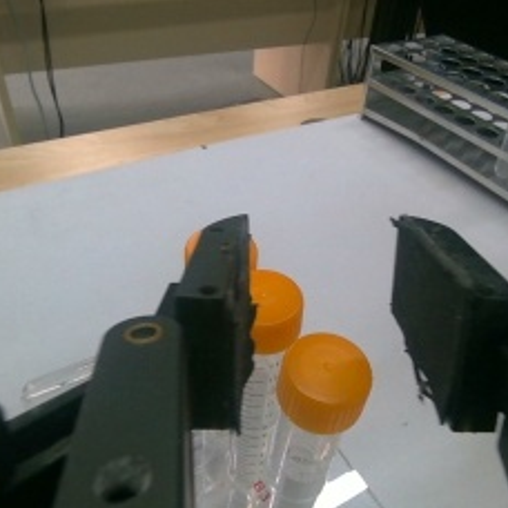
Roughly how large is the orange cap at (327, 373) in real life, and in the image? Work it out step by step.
Actual size ≈ 2.2 cm
Opposite edges: (308, 431), (339, 338)
Apparent size = √((339 - 308)² + (431 - 338)²) = 98 px
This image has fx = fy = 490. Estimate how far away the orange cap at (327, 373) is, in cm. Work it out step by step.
Depth = focal length × actual size / apparent size = 490 × 2.2 / 98 = 11.0 cm
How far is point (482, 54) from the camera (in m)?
0.458
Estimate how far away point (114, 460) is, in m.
0.051
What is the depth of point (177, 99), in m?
2.070
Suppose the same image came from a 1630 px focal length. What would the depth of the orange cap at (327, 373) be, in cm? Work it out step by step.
Depth = focal length × actual size / apparent size = 1630 × 2.2 / 98 = 36.6 cm
